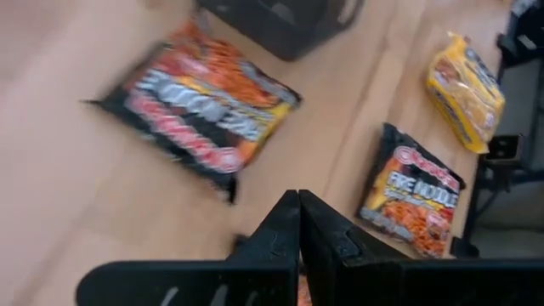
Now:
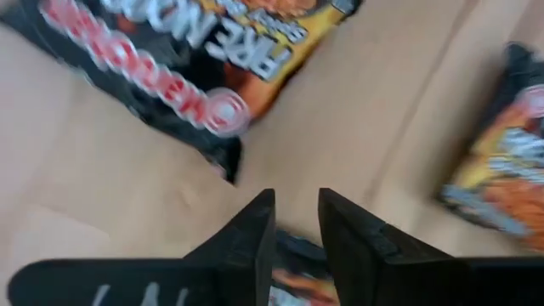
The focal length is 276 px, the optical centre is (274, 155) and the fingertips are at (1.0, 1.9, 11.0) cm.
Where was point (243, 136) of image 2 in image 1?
[238, 175]
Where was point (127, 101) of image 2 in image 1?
[170, 152]
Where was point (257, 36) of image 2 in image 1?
[247, 118]
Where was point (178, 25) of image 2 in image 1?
[205, 111]
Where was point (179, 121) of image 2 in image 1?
[202, 164]
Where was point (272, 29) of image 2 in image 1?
[255, 114]
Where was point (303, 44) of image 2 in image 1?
[272, 122]
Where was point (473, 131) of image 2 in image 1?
[372, 173]
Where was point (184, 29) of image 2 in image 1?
[207, 113]
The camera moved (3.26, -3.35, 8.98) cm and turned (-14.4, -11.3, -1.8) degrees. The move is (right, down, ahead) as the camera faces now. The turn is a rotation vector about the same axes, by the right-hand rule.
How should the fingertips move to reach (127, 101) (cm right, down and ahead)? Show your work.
Match in image 1: (170, 152)
Lens distortion: small
With the camera's turn undone = (170, 152) rotated by (14.4, 11.3, 1.8) degrees = (228, 80)
Disparity in x = 228 - 127 = 101 px
Pixels from centre = 228 - 274 = -46 px
Depth = (focal length × move right - pixels from centre × move ahead) / disparity = (276 × 3.26 - (-46) × 8.98) / 101 = (899.76 - (-413.08)) / 101 = 1312.84 / 101 = 13.0 cm
Right of the camera = (x - centre x) × depth / focal length = (127 - 274) × 13.0 / 276 = -6.9 cm
Down from the camera = (y - centre y) × depth / focal length = (101 - 155) × 13.0 / 276 = -2.5 cm
From the fingertips = (right, down, depth) - fingertips = (-6.9, -2.5, 13.0) - (1.0, 1.9, 11.0) = (-7.9, -4.4, 2.0) cm
Is that point where the fingertips would close? no
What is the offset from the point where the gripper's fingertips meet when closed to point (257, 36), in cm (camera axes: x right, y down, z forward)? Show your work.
Match in image 1: (247, 118)
Lens distortion: small
With the camera's turn undone = (247, 118) rotated by (14.4, 11.3, 1.8) degrees = (304, 43)
Disparity in x = 304 - 257 = 47 px
Pixels from centre = 304 - 274 = 30 px
Depth = (focal length × move right - pixels from centre × move ahead) / disparity = (276 × 3.26 - 30 × 8.98) / 47 = (899.76 - 269.4) / 47 = 630.36 / 47 = 13.4 cm
Right of the camera = (x - centre x) × depth / focal length = (257 - 274) × 13.4 / 276 = -0.8 cm
Down from the camera = (y - centre y) × depth / focal length = (36 - 155) × 13.4 / 276 = -5.8 cm
From the fingertips = (right, down, depth) - fingertips = (-0.8, -5.8, 13.4) - (1.0, 1.9, 11.0) = (-1.8, -7.7, 2.4) cm
Is that point where the fingertips would close? no
